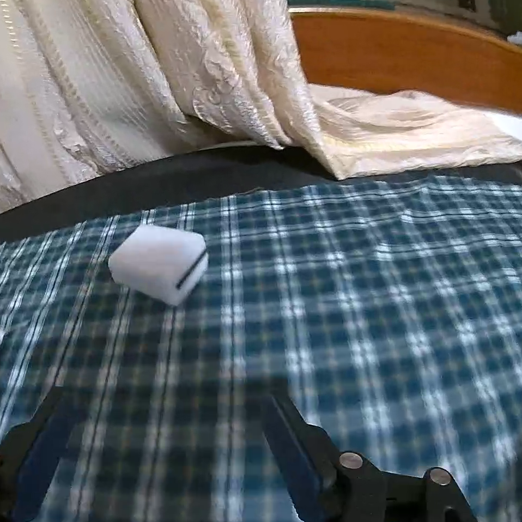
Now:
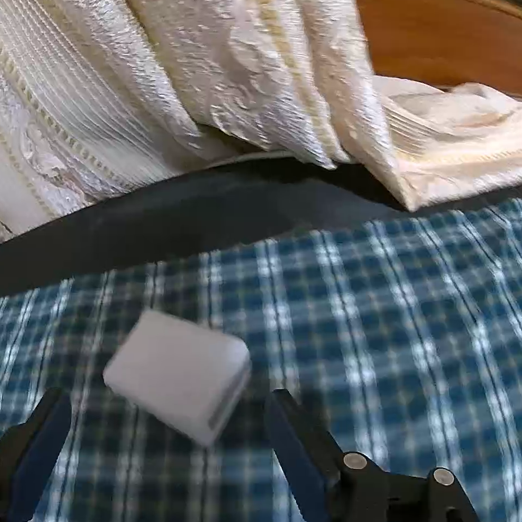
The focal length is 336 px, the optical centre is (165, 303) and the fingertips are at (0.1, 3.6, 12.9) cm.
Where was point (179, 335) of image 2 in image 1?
[161, 233]
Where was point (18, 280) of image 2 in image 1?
[38, 227]
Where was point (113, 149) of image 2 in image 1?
[124, 131]
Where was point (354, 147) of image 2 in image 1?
[293, 132]
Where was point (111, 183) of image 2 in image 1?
[120, 158]
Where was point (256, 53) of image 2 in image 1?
[220, 67]
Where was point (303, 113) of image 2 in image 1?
[251, 105]
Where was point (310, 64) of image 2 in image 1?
[257, 74]
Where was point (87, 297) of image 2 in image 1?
[97, 231]
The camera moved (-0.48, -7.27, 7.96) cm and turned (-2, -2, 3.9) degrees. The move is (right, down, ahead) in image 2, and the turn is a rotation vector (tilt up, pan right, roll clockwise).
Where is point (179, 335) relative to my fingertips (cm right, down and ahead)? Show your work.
Match in image 1: (161, 233)
Lens distortion: small
With the camera's turn undone = (161, 233) rotated by (2, 2, -3.9) degrees = (168, 221)
Parallax in y = 221 − 335 = -114 px
Pixels from centre = 221 − 303 = -82 px
Depth = (focal length × move down − pixels from centre × move ahead) / parallax = (336 × (-7.27) − (-82) × 7.96) / (-114) = (-2442.72 − (-652.72)) / (-114) = -1790 / (-114) = 15.7 cm
Right of the camera = (x − centre x) × depth / focal length = (179 − 165) × 15.7 / 336 = 0.7 cm
Down from the camera = (y − centre y) × depth / focal length = (335 − 303) × 15.7 / 336 = 1.5 cm
From the fingertips = (right, down, depth) − fingertips = (0.7, 1.5, 15.7) − (0.1, 3.6, 12.9) = (0.6, -2.1, 2.8) cm
Between the fingers? no
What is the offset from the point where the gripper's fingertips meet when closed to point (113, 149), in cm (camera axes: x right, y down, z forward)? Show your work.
Match in image 1: (124, 131)
Lens distortion: too large to triangulate
Depth by eye ≈ 24.2 cm
Right of the camera ≈ -4.1 cm
Down from the camera ≈ -12.1 cm
From the fingertips = (right, down, depth) − fingertips = (-4.1, -12.1, 24.2) − (0.1, 3.6, 12.9) = (-4.2, -15.7, 11.3) cm
Between the fingers? no
